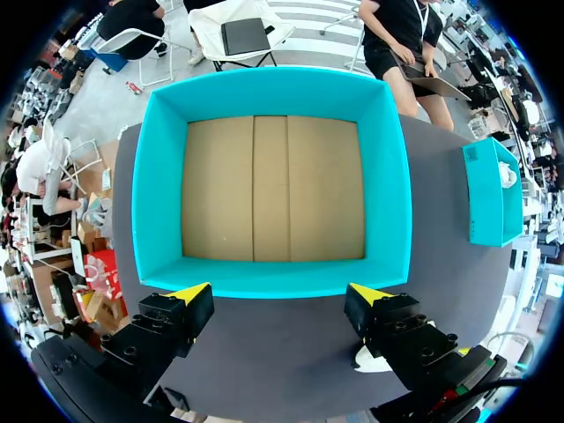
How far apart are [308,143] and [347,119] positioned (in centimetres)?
10.2

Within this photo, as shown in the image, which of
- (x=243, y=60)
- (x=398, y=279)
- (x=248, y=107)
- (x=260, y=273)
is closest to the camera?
(x=398, y=279)

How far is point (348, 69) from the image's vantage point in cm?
113.2

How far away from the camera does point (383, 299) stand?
0.073 meters

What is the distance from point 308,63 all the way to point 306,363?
5.889 feet

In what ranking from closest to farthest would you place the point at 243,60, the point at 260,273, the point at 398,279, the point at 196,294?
the point at 196,294 < the point at 398,279 < the point at 260,273 < the point at 243,60

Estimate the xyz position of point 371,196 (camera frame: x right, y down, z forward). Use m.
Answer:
(0.163, -0.035, 0.305)

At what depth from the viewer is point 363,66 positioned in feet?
3.641

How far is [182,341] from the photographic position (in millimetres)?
62

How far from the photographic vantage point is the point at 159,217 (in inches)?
10.04

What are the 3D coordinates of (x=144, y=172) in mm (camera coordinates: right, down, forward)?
(-198, -63, 213)

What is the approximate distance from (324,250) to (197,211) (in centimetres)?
24.8

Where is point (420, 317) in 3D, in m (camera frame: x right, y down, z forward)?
(0.060, 0.044, 0.054)

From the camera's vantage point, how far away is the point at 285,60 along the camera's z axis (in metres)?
1.127

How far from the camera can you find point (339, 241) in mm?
332

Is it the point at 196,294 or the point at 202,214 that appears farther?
the point at 202,214

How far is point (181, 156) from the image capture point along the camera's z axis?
319 mm

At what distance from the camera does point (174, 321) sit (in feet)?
0.201

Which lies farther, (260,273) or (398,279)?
(260,273)

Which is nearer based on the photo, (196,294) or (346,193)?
(196,294)

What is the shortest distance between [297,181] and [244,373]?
474mm

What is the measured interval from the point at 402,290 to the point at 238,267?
36.7 cm

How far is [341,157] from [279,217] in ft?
0.541
